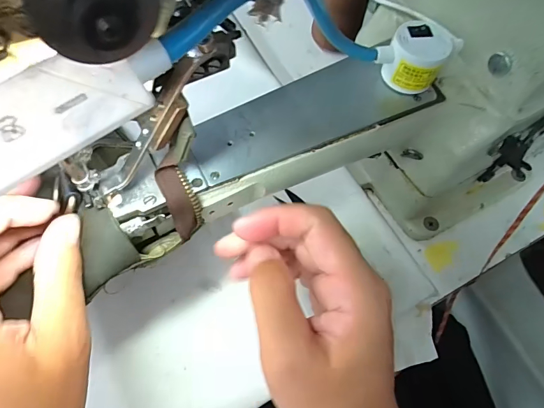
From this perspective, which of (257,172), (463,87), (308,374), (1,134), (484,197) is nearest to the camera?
(1,134)

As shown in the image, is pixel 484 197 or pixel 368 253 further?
pixel 484 197

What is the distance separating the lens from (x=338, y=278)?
0.593 feet

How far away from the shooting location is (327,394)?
0.169 m

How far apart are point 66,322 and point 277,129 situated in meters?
0.156

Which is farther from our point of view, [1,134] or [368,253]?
[368,253]

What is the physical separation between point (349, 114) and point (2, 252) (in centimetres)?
21.8

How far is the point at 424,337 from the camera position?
1.152 ft

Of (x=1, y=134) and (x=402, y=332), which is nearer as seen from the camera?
(x=1, y=134)

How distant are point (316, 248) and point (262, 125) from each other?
0.305 ft

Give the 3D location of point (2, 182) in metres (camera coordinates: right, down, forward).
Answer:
(-0.070, -0.006, 0.099)

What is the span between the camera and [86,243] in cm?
20.5

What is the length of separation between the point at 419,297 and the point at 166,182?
0.252 metres

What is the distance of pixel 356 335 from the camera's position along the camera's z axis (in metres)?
0.173

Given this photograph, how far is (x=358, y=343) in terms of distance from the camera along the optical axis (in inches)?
6.80

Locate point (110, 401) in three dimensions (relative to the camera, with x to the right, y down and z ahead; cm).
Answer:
(-12.2, 15.0, 28.7)

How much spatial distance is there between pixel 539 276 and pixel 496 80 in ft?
1.314

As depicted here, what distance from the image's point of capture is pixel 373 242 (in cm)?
34.4

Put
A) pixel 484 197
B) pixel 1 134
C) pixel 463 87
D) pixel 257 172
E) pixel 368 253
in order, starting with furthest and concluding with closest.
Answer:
1. pixel 484 197
2. pixel 368 253
3. pixel 463 87
4. pixel 257 172
5. pixel 1 134

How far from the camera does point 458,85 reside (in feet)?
0.867

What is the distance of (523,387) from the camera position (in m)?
0.550

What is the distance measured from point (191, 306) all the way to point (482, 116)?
26.9cm

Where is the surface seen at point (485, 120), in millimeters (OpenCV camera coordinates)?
(147, -58, 260)
